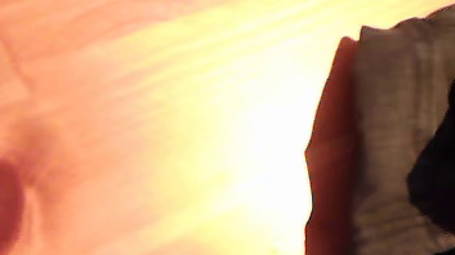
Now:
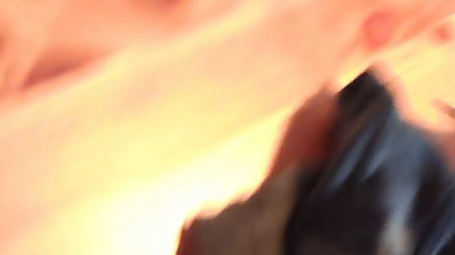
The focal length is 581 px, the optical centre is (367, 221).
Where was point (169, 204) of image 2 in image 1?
[331, 14]
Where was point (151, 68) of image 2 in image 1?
out of view
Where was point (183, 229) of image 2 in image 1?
[344, 41]
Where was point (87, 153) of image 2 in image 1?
out of view
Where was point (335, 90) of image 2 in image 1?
out of view
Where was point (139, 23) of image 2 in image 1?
out of view
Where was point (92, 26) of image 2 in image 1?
out of view
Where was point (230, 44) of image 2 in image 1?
out of view
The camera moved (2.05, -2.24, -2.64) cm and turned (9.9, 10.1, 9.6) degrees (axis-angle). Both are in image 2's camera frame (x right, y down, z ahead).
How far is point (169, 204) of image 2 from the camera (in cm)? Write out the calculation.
Same point in image 1: (331, 14)
Lens distortion: small
Corrected for the turn = (331, 14) rotated by (-9.9, -10.1, -9.6) degrees = (204, 134)
Shift in y = 134 − 204 = -70 px
Pixels from centre = 134 − 221 = -87 px
Depth = (focal length × move down − pixels from centre × move ahead) ÷ shift = (581 × (-2.24) − (-87) × (-2.64)) ÷ (-70) = (-1301.44 − 229.68) ÷ (-70) = -1531.12 ÷ (-70) = 21.9 cm
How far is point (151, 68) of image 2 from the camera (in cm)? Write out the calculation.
Same point in image 1: out of view, so can't triangulate
Depth by eye ≈ 23.1 cm
